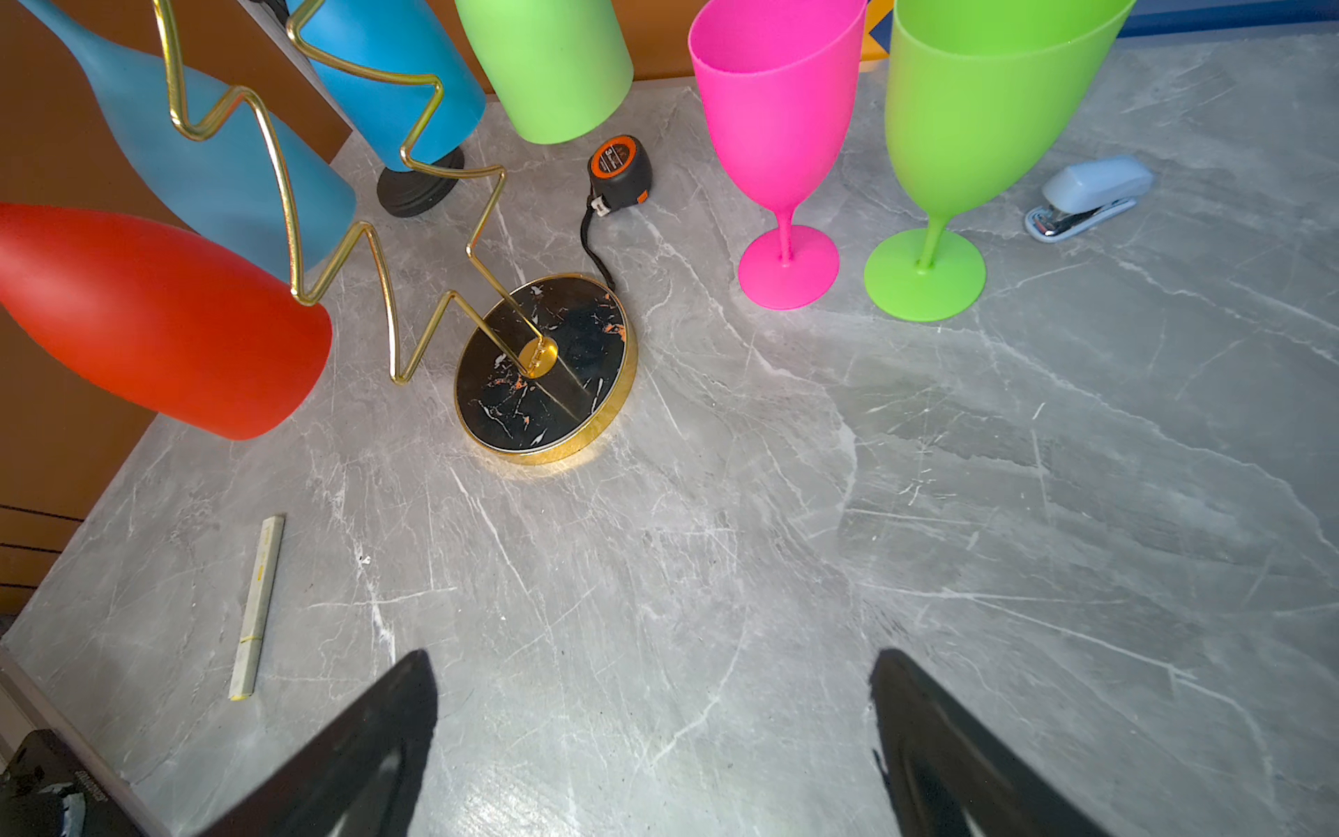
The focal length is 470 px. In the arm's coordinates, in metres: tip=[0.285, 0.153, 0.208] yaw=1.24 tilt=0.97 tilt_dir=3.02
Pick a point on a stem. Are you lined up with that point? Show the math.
Stem: at (936, 222)
Spot straight below the gripper: (761, 673)
Gap right in the image ≈ 0.128 m
Gap up in the image ≈ 0.218 m
Image right, in the arm's axes = (cos(yaw), sin(yaw)) = (cos(1.24), sin(1.24)) = (0.325, 0.946)
Image up, in the arm's axes = (-sin(yaw), cos(yaw)) = (-0.946, 0.325)
Move = gap right · image right + gap up · image up = 0.128 · (0.325, 0.946) + 0.218 · (-0.946, 0.325) = (-0.165, 0.192) m
Goal = tip + move = (0.285, 0.153) + (-0.165, 0.192) = (0.120, 0.345) m
Distance to move = √((-0.165)² + 0.192²) = 0.253 m
Lined up (within 0.02 m)? 0.253 ≥ 0.02, so no
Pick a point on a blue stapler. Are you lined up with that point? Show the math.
Blue stapler: at (1095, 190)
Spot straight below the gripper: (761, 673)
Gap right in the image ≈ 0.223 m
Gap up in the image ≈ 0.240 m
Image right, in the arm's axes = (cos(yaw), sin(yaw)) = (cos(1.24), sin(1.24)) = (0.325, 0.946)
Image up, in the arm's axes = (-sin(yaw), cos(yaw)) = (-0.946, 0.325)
Move = gap right · image right + gap up · image up = 0.223 · (0.325, 0.946) + 0.240 · (-0.946, 0.325) = (-0.155, 0.289) m
Goal = tip + move = (0.285, 0.153) + (-0.155, 0.289) = (0.130, 0.442) m
Distance to move = √((-0.155)² + 0.289²) = 0.328 m
Lined up (within 0.02 m)? 0.328 ≥ 0.02, so no
